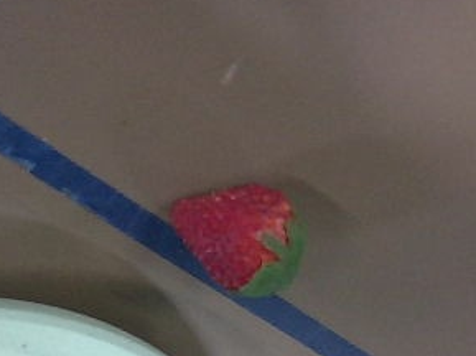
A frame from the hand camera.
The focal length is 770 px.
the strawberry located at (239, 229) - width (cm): 3.0
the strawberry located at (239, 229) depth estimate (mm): 205
